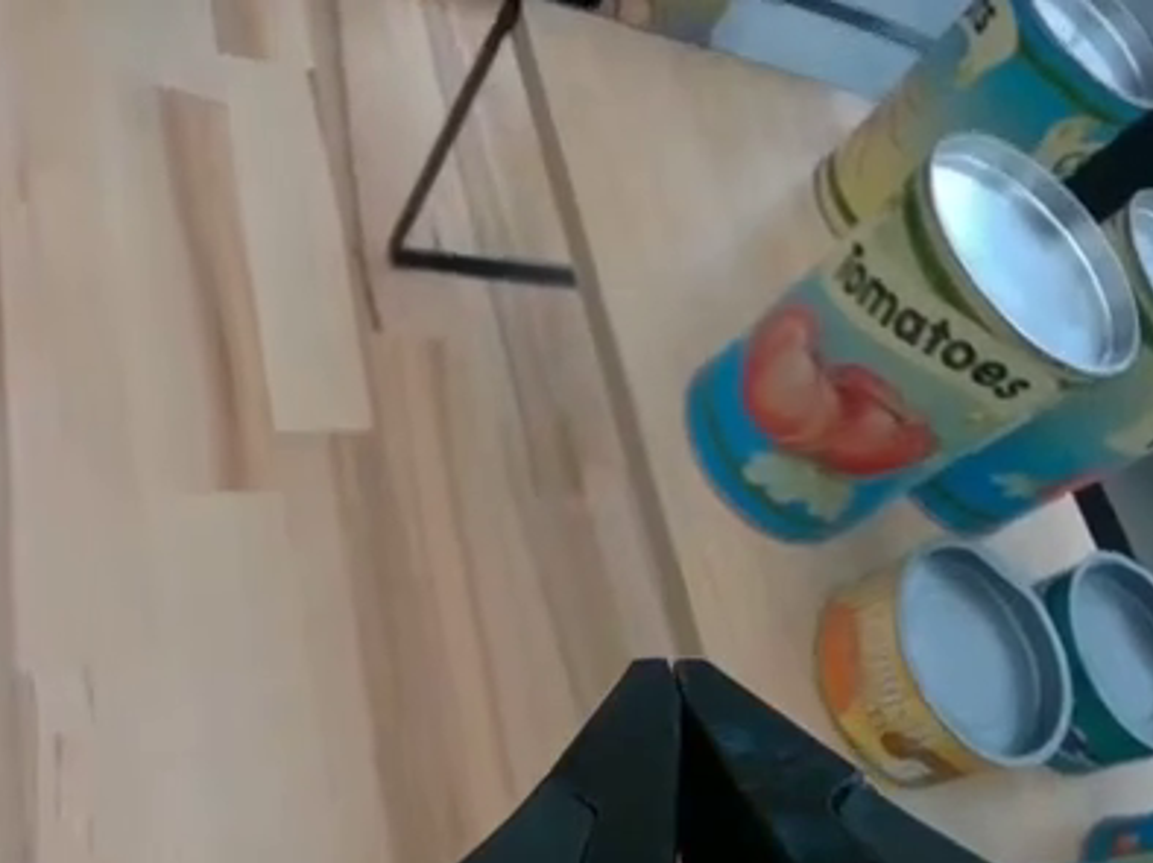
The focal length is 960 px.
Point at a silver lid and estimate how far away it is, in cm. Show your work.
Location: (1028, 247)
Edge pixels: (939, 142), (1130, 364)
Apparent size = √((1130 − 939)² + (364 − 142)²) = 293 px
Real size ≈ 6.9 cm
Depth = focal length × real size ÷ apparent size = 960 × 6.9 ÷ 293 = 22.6 cm
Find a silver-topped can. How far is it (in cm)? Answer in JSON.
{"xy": [1043, 71], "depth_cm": 30.2}
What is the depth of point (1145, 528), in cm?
224.4
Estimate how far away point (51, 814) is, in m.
0.293
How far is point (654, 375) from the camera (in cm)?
28.8
